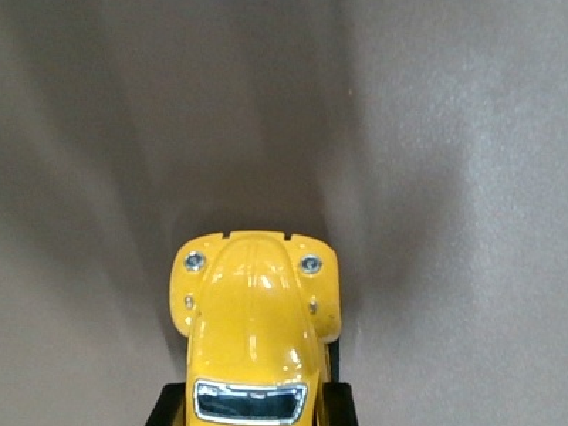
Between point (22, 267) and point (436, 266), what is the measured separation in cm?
12.0

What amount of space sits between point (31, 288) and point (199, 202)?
6.0cm

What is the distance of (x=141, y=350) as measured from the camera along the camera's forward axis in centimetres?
17.0

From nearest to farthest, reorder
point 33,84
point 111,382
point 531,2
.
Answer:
point 531,2
point 33,84
point 111,382

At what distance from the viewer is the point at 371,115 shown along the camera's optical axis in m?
0.14

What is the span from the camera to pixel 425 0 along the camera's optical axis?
12.5 cm

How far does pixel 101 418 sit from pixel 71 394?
13mm

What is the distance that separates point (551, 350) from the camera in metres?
0.15

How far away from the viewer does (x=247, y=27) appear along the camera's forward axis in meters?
0.13

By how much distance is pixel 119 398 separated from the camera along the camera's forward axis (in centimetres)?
17.8

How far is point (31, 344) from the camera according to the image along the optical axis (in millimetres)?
174

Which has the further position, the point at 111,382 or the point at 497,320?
the point at 111,382

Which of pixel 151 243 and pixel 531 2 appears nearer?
pixel 531 2

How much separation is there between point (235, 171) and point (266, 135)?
0.043ft

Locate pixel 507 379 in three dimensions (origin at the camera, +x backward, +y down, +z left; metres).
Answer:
(-0.159, 0.049, -0.065)

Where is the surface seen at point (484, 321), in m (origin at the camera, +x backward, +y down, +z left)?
(-0.153, 0.031, -0.056)

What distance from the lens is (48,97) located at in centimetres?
14.5

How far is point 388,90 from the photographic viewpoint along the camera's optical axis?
0.13 meters

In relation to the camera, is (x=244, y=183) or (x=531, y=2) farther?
(x=244, y=183)

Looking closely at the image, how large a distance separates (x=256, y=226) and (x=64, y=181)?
0.179ft

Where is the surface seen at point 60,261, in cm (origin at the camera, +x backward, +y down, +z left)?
(-16.2, 1.4, 6.5)

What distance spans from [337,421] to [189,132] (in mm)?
82

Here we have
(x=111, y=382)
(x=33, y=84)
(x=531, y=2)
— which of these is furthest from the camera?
(x=111, y=382)
